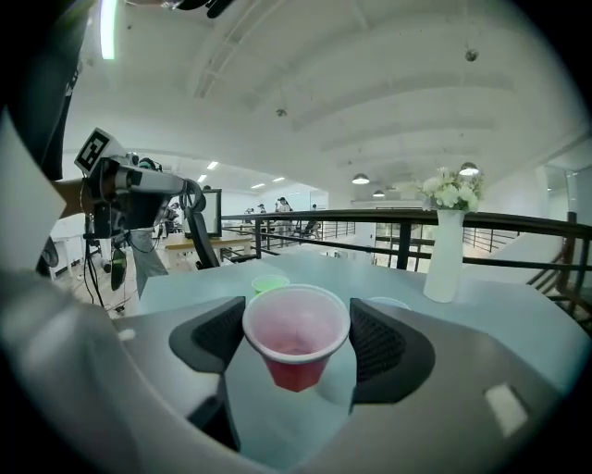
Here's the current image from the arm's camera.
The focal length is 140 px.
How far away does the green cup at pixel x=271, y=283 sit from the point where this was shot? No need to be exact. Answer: Roughly 28 centimeters.
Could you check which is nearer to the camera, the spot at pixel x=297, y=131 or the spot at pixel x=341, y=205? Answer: The spot at pixel x=297, y=131, by the look of it.
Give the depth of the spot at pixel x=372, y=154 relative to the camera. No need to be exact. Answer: Roughly 421 centimeters.
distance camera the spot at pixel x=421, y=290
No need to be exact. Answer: About 34 centimeters from the camera.
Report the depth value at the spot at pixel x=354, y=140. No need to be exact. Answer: Depth: 369 centimeters.
